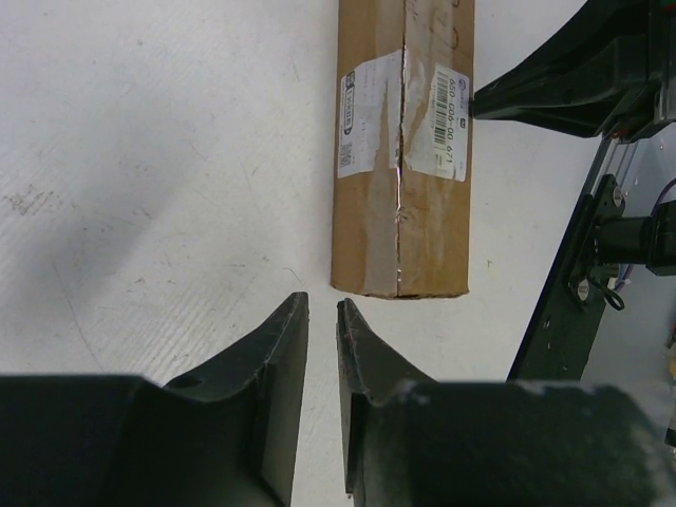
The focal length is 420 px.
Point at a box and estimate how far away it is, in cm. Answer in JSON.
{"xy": [405, 50], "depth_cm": 25.9}
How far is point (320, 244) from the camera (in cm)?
31.0
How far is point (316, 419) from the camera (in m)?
0.312
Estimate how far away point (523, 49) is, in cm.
46.1
